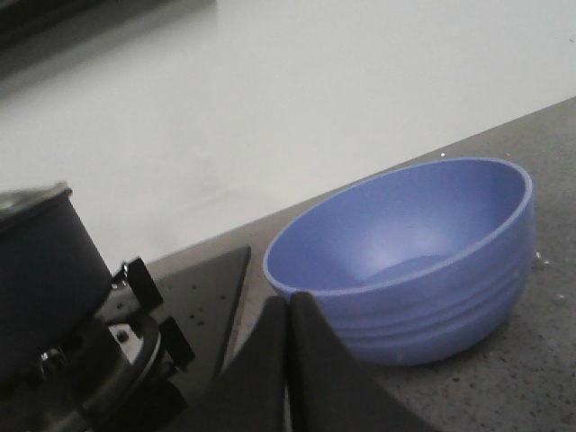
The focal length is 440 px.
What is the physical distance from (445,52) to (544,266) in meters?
0.37

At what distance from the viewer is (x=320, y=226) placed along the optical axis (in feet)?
1.05

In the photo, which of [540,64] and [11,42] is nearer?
[11,42]

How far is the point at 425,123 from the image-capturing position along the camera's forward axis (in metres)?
0.58

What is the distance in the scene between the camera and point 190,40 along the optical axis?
0.54 metres

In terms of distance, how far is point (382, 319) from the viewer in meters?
0.19

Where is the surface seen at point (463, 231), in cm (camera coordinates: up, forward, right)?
(-1.6, 27.7, 10.7)

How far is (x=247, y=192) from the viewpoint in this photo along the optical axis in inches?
23.55

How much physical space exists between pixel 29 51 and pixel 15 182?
0.17 m

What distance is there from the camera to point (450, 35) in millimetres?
553

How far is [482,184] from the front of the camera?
0.26m

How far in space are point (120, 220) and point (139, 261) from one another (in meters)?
0.21

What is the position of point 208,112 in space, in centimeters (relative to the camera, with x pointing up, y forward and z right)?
(12.1, 56.6, -10.7)

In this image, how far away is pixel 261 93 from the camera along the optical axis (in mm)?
562

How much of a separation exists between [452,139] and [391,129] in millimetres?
84

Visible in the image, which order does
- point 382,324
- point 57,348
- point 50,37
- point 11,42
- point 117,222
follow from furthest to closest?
point 117,222 > point 50,37 > point 11,42 > point 57,348 > point 382,324

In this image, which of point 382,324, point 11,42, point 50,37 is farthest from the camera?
point 50,37

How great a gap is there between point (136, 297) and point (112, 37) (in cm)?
32.4

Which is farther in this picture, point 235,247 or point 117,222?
point 117,222

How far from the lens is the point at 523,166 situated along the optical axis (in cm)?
43.0

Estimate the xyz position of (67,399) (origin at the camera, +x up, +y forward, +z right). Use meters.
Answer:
(-0.133, 0.307, -0.154)

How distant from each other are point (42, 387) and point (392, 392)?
234mm

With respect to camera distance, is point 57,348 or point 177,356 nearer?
point 57,348
